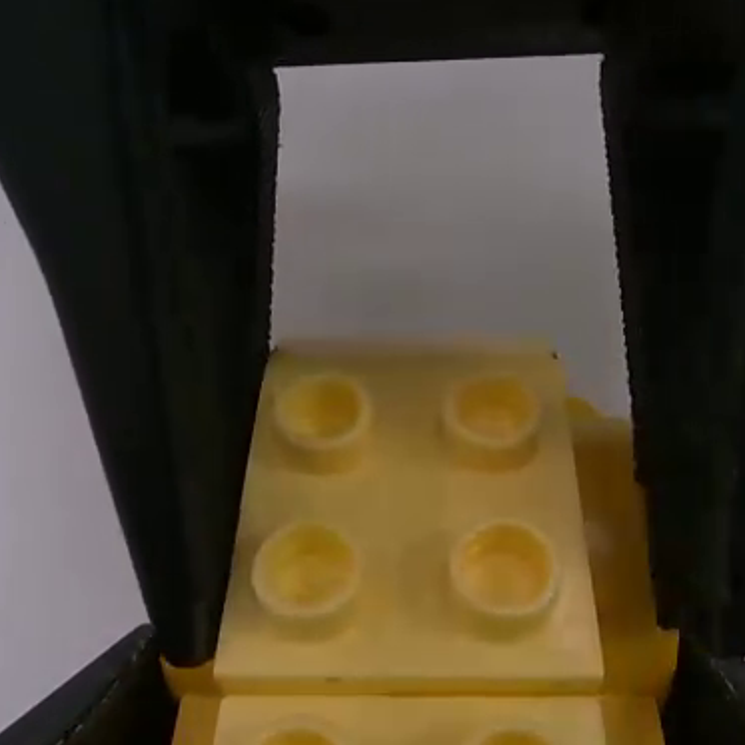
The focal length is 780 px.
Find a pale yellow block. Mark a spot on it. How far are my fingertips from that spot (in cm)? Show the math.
Where the fingertips would meet: at (410, 672), depth ≈ 9.5 cm
Pale yellow block: at (370, 466), depth ≈ 7.3 cm
Ahead = object depth - fingertip depth = 7.3 - 9.5 = -2.2 cm
Right of the fingertips ≈ -0.4 cm
Down from the fingertips ≈ -2.7 cm
Total distance = √(ahead² + right² + down²) = √((-2.2)² + (-0.4)² + (-2.7)²) = 3.5 cm
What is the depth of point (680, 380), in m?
0.07
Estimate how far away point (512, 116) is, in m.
0.18
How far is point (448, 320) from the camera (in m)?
0.14
